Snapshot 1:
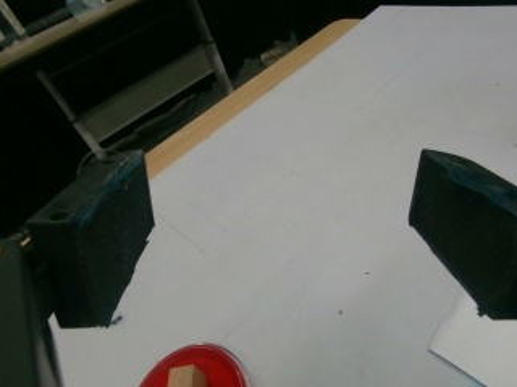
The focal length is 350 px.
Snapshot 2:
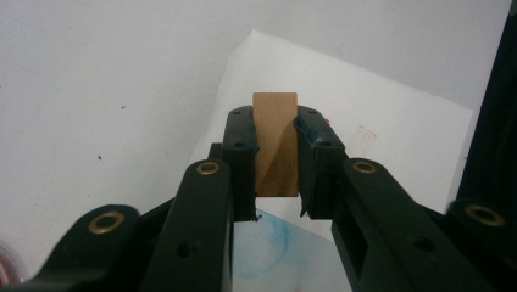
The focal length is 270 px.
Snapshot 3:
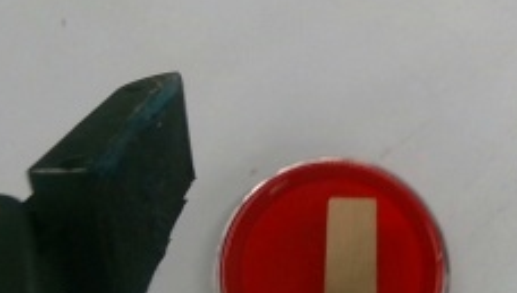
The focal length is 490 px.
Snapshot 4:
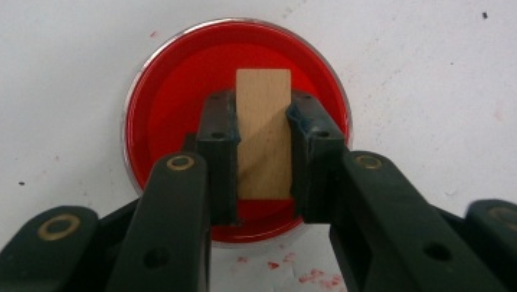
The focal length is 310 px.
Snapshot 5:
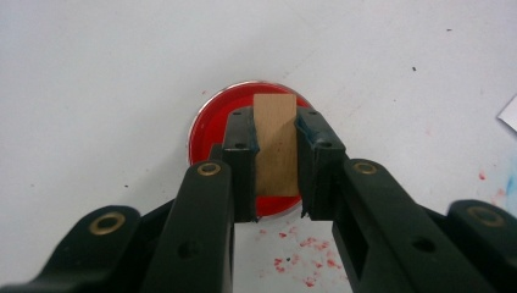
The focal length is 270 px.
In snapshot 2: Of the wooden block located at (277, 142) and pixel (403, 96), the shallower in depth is the wooden block located at (277, 142).
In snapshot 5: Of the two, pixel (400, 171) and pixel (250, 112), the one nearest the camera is pixel (250, 112).
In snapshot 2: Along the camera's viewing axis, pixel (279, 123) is 4.0 in out.
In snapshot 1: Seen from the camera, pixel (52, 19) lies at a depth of 45.1 in.
